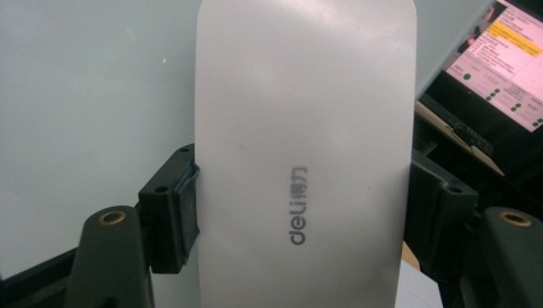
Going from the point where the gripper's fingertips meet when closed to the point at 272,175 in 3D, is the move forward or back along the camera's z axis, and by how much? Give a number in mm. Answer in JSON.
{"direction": "back", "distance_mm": 28}

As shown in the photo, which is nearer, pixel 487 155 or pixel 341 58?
pixel 341 58

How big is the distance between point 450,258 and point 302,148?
0.049m

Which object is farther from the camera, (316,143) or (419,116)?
(419,116)

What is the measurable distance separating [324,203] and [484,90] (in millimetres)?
1521

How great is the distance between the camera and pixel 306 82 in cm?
8.1

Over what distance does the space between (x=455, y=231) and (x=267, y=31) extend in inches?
2.94

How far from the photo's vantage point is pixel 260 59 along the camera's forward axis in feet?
0.267

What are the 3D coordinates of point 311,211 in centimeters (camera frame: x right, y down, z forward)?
(1.2, 1.7, 8.5)

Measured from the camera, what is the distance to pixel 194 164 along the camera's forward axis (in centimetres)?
8.6

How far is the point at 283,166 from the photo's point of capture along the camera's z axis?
0.084m

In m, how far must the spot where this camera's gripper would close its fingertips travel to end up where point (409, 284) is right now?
0.345

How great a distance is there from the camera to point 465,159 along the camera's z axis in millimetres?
1067

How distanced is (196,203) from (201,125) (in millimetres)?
25

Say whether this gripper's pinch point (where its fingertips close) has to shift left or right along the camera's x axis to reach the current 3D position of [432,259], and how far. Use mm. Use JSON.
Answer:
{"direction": "right", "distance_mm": 35}

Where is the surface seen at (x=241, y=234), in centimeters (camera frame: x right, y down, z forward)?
(-0.9, 2.5, 8.7)

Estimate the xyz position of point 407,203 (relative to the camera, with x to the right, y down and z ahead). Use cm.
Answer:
(4.3, 1.5, 8.6)

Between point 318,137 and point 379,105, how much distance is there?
2.0 cm

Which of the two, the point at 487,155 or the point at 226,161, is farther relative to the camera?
the point at 487,155

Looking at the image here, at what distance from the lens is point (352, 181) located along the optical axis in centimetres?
8.4

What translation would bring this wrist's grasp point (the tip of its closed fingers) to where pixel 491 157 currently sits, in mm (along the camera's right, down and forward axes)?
(971, 9, 1117)

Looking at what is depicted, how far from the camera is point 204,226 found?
0.088m

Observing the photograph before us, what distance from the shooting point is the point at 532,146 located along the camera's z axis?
1.214m

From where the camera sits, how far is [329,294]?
89 mm
